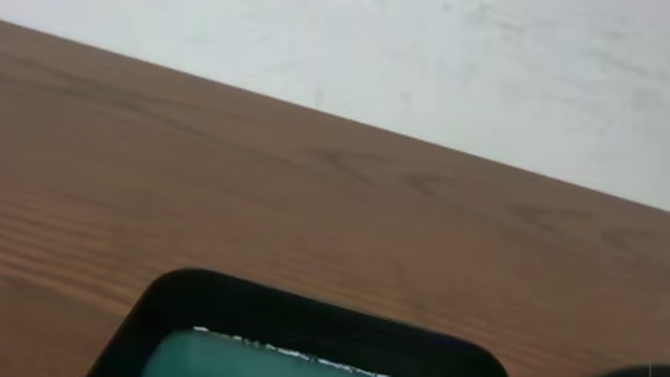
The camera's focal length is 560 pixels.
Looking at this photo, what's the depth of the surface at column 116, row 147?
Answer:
46.6 cm
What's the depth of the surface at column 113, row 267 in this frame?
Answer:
34.7 cm
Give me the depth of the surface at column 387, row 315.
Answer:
36.4 cm
